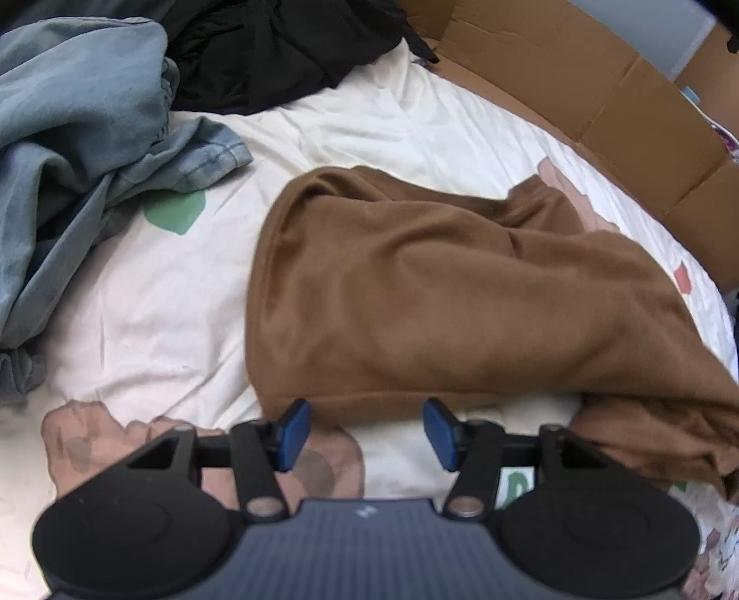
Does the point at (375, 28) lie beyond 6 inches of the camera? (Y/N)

Y

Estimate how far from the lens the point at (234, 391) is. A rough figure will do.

7 inches

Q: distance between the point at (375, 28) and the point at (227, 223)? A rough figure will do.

11 inches

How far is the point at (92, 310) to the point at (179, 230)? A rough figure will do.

3 inches

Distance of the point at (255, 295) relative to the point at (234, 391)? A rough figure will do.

2 inches

